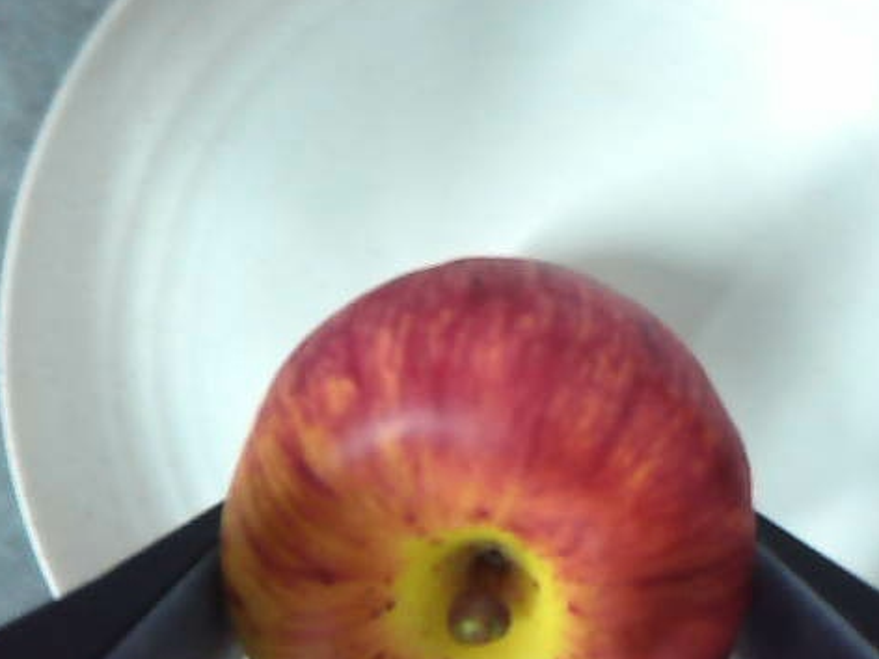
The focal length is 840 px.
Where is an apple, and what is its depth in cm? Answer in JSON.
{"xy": [490, 514], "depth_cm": 8.9}
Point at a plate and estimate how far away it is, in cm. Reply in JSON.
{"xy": [788, 125], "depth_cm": 16.6}
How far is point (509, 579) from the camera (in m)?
0.096
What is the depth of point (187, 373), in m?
0.186
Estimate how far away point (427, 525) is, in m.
0.090
